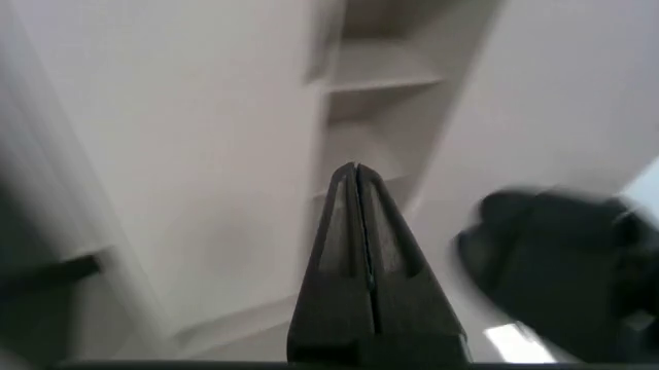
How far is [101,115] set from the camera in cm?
25.6

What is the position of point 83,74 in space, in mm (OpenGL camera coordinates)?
(-175, 83, -235)

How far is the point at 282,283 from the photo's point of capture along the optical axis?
1.674ft

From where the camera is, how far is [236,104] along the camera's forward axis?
0.981 ft

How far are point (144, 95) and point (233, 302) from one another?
330mm

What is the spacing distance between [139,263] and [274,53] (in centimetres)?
26.3

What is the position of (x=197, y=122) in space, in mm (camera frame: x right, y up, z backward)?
(-117, 60, -294)

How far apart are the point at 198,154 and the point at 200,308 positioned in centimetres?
25.4

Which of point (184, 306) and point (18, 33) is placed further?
point (184, 306)

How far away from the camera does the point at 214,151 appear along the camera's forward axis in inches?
12.58

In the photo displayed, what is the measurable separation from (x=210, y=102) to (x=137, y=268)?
0.21 metres

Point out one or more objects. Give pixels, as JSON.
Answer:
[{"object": "black slippers", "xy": [557, 268]}]

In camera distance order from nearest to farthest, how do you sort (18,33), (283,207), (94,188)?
1. (18,33)
2. (94,188)
3. (283,207)

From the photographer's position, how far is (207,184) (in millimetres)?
342

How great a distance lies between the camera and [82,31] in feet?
0.72

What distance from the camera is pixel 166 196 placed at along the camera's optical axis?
1.068ft

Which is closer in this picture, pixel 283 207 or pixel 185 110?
pixel 185 110

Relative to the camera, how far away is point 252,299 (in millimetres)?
503
